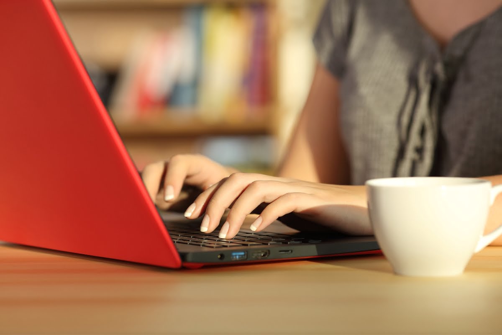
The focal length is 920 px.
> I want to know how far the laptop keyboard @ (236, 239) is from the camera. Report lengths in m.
about 0.696 m
